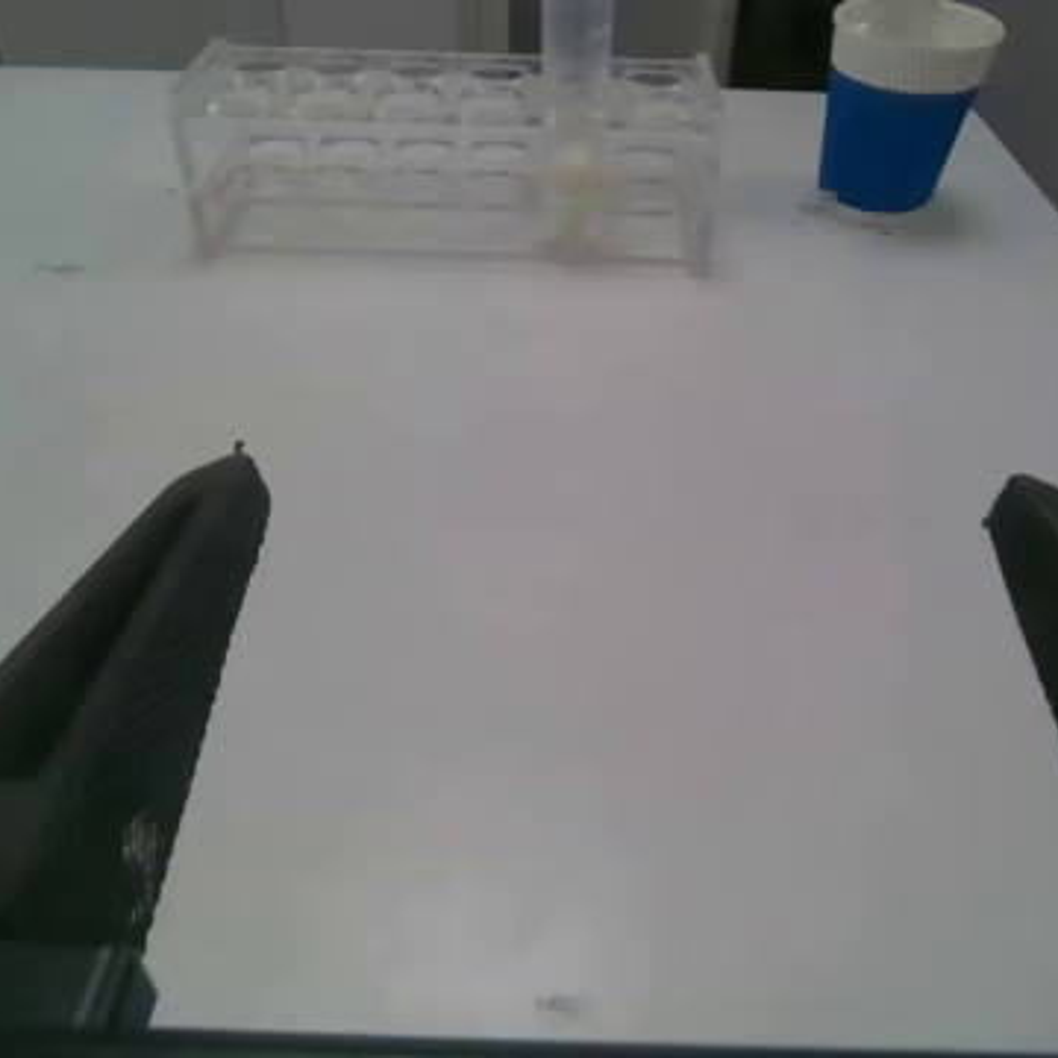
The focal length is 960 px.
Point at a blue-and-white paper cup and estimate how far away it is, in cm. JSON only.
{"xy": [912, 57], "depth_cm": 42.4}
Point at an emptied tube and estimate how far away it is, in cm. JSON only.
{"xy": [586, 177], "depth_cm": 42.2}
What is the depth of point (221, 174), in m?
0.438
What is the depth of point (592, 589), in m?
0.302
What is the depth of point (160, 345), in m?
0.393
